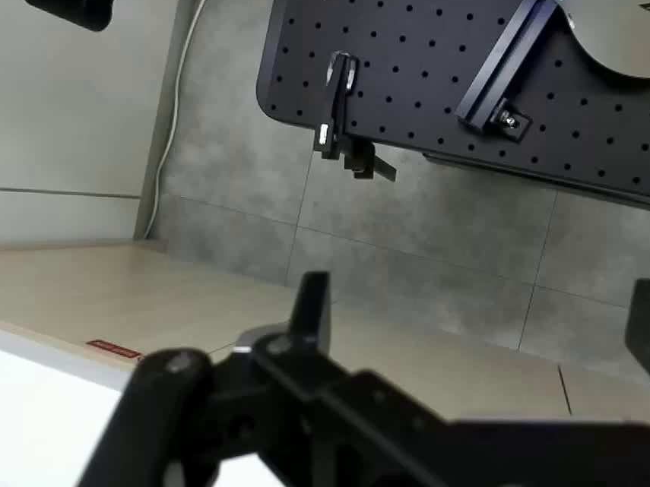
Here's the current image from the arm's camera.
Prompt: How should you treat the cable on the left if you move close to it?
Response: Avoid snagging or pulling it

Prompt: the depth at the black perforated base plate seen at [406, 73]? I need it in m.
Response: 0.54

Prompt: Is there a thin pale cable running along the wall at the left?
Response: Yes, a thin pale cable runs along the wall on the left.

Prompt: Depth reading at the spot at [251, 144]? I need it in m.
Response: 1.49

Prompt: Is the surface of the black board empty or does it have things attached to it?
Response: It has things attached

